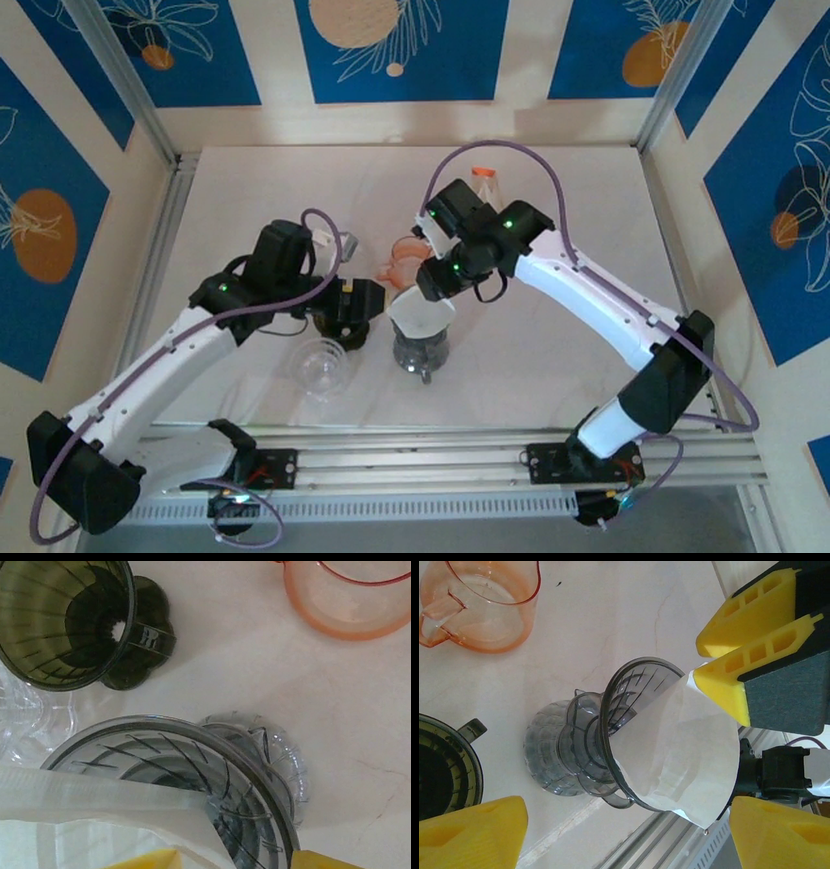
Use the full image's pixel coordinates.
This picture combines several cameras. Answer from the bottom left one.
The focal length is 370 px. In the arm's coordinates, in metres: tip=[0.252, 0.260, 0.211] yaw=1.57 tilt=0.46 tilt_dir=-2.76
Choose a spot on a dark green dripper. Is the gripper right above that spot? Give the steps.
Dark green dripper: at (64, 603)
Spot straight below the gripper: (282, 766)
Error right in the picture ~ -0.160 m
Error up in the picture ~ 0.123 m
Picture right, in the arm's axes = (cos(yaw), sin(yaw)) = (cos(1.57), sin(1.57)) = (0.001, 1.000)
Picture up, in the arm's axes = (-sin(yaw), cos(yaw)) = (-1.000, 0.001)
Move = error right * picture right + error up * picture up = -0.160 * (0.001, 1.000) + 0.123 * (-1.000, 0.001) = (-0.123, -0.160) m
Target = tip + move = (0.252, 0.260) + (-0.123, -0.160) = (0.129, 0.100) m
Length of the move = sqrt((-0.123)**2 + (-0.160)**2) = 0.202 m
Lined up (within 0.02 m)? 0.202 >= 0.02, so no
